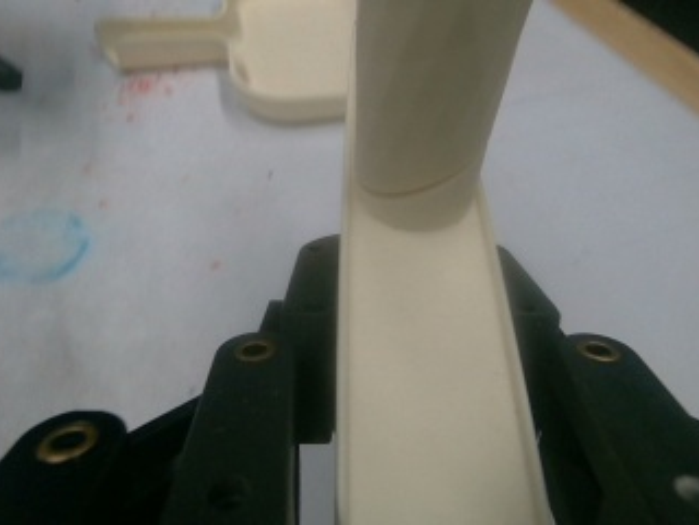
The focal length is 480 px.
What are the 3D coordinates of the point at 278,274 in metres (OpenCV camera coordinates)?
(-0.032, 0.005, 0.216)

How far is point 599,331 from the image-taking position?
0.202m

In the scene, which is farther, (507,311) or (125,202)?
(125,202)

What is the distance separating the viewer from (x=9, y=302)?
0.668 ft

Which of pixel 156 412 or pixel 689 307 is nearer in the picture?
pixel 156 412

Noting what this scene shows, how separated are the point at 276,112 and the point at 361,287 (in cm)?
21.8

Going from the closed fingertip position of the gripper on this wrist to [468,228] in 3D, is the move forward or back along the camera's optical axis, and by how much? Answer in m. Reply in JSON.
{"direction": "back", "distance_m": 0.020}

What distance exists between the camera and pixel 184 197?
0.243m

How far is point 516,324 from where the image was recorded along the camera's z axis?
81 millimetres

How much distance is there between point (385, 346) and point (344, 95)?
0.741 ft

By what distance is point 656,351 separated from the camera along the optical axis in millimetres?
198

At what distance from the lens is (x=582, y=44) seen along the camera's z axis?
0.349 metres

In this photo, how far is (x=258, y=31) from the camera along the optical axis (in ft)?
1.124

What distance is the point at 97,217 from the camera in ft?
0.764

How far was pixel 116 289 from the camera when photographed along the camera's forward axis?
209 mm

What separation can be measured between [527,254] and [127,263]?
0.612 ft

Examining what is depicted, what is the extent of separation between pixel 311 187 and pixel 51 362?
0.139 metres

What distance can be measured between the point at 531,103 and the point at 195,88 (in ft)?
0.701

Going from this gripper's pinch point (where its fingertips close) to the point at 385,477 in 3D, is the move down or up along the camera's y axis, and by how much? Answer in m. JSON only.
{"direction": "down", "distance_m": 0.023}

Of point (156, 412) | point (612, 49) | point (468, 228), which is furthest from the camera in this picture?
point (612, 49)

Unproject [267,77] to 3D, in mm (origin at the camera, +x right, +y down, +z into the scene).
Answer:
(-53, -120, 309)

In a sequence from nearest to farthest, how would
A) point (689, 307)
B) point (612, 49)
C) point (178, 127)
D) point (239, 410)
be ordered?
point (239, 410)
point (689, 307)
point (178, 127)
point (612, 49)

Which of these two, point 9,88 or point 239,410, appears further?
point 9,88

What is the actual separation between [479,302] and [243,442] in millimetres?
46

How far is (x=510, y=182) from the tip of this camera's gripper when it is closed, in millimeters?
170

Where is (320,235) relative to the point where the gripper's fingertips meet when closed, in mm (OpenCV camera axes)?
(-26, -20, 118)

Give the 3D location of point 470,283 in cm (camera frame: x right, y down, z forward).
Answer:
(2.2, 0.4, 8.4)
